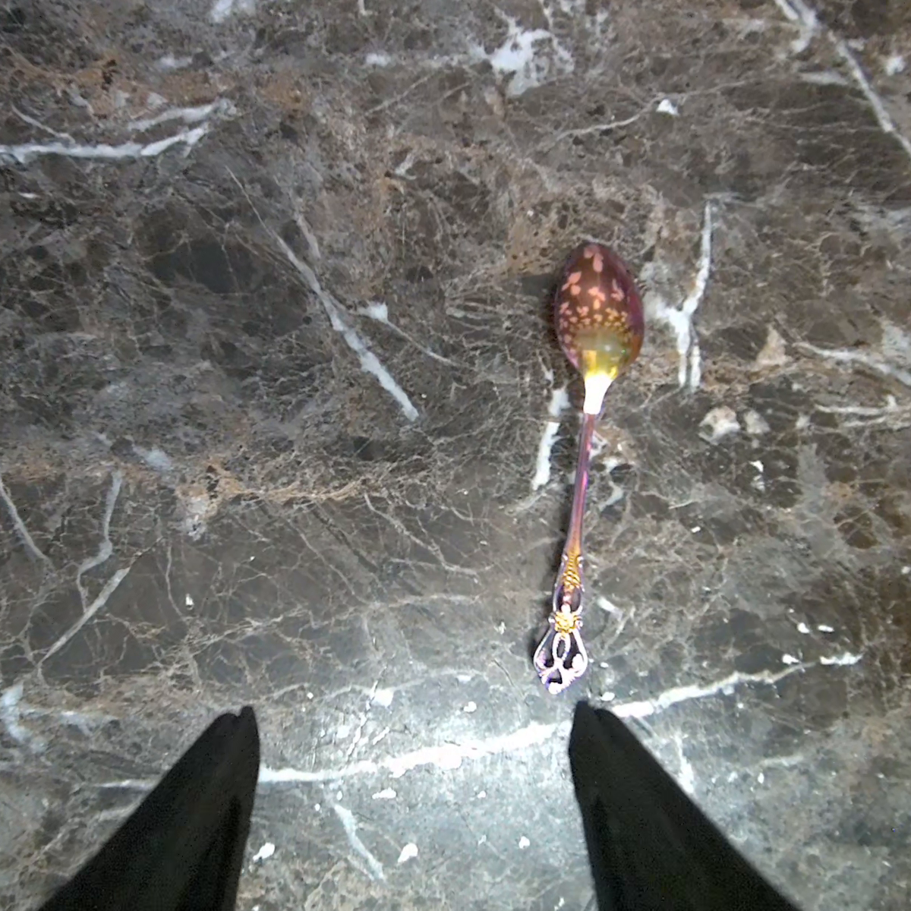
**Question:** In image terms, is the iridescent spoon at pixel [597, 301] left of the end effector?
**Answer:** No

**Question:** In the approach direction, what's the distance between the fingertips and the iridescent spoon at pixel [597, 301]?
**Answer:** Approx. 13.1 cm.

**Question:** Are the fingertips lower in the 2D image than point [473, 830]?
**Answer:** No.

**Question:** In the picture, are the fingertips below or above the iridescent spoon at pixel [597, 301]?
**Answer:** Below.

